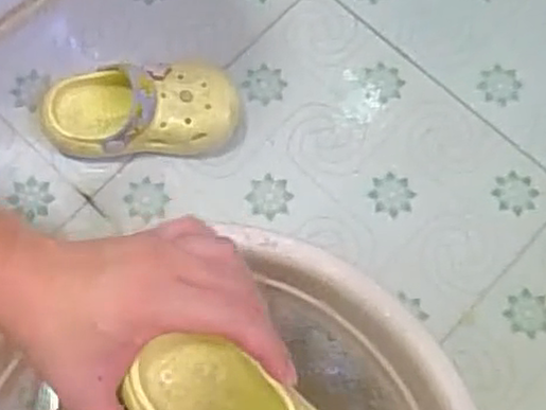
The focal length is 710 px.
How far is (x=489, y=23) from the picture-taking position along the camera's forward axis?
698mm

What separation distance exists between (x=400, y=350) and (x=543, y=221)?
0.813ft

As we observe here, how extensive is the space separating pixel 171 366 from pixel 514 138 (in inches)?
16.48

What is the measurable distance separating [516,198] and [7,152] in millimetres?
449

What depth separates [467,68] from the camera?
679mm

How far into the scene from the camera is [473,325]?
613 millimetres

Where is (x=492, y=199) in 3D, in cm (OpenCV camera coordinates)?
(18.7, -0.4, 64.4)

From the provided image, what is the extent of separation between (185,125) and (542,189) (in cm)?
31.4

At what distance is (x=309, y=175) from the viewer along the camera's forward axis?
636mm

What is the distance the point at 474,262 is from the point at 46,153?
1.255 ft

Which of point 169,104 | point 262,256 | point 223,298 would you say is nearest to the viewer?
point 223,298

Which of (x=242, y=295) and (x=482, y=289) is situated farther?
(x=482, y=289)

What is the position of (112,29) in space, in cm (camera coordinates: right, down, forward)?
(-15.0, -16.5, 66.0)

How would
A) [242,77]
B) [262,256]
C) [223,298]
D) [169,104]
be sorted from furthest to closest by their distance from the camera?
[242,77] → [169,104] → [262,256] → [223,298]

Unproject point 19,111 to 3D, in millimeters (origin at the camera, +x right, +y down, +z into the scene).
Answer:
(-229, -85, 626)

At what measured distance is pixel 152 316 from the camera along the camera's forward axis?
0.337m

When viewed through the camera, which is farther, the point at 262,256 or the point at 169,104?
the point at 169,104

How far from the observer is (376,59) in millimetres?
674

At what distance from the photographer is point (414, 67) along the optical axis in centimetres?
67.5

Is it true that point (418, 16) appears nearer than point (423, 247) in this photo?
No

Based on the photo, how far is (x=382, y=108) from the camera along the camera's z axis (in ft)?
2.167

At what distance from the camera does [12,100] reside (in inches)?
24.71

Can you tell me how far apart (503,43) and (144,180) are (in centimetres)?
35.2
